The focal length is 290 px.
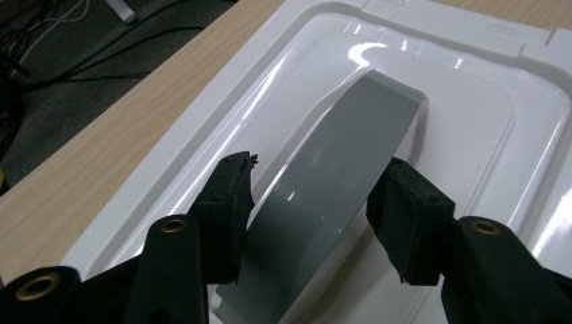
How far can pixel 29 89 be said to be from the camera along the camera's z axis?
139.4 centimetres

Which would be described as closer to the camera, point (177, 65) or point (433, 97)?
point (433, 97)

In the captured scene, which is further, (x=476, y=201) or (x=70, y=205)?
(x=70, y=205)

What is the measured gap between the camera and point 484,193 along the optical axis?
241 millimetres

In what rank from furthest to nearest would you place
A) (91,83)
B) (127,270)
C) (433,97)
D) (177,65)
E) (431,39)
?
(91,83)
(177,65)
(431,39)
(433,97)
(127,270)

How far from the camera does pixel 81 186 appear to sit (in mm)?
317

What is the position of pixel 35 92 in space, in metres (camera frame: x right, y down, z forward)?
(-1.187, -0.331, 1.377)

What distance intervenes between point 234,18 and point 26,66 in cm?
167.2

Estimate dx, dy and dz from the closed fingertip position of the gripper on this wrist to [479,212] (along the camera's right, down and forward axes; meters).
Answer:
(0.148, 0.034, 0.123)

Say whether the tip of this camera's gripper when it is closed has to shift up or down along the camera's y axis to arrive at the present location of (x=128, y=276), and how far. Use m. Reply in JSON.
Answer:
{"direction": "down", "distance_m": 0.021}

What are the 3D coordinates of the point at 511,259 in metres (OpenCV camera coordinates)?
(0.049, 0.021, 0.063)

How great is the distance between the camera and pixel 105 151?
0.33m

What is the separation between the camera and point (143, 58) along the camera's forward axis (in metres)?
1.34

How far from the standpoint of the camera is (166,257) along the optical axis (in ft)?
0.21

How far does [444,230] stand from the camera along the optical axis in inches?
3.15

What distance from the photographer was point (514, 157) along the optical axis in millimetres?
249

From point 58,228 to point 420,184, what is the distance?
0.35 metres

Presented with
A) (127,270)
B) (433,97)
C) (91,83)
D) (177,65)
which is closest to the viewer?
(127,270)

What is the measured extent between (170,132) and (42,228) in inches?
6.64

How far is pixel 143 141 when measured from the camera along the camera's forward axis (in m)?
0.33

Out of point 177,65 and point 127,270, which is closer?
point 127,270

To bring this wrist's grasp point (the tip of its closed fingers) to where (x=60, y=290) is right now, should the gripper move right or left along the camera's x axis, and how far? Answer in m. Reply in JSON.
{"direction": "left", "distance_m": 0.056}

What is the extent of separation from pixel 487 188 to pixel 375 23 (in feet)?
0.69

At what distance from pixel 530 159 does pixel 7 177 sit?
5.389 feet

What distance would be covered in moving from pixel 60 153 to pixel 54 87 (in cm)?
136.1

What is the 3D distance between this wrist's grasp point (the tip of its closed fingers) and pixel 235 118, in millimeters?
213

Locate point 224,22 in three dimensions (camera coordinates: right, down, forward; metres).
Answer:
(-0.081, -0.184, 0.384)
